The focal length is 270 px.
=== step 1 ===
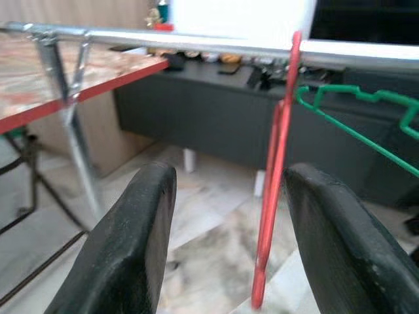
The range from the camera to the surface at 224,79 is 100.0 centimetres.
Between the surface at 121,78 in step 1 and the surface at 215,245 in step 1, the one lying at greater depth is the surface at 215,245 in step 1.
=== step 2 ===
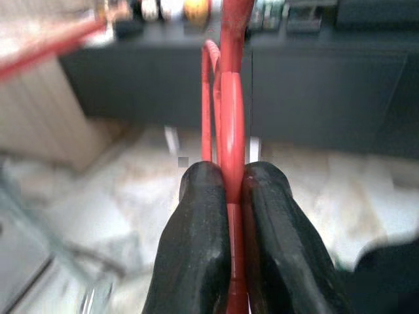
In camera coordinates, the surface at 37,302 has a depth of 78.1 centimetres.
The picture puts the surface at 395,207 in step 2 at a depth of 89.2 centimetres.
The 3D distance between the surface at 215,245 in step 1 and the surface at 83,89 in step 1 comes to 73.3 centimetres.
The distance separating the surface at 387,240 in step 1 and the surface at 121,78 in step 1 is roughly 58.4 centimetres.
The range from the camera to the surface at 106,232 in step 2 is 93.1 centimetres.
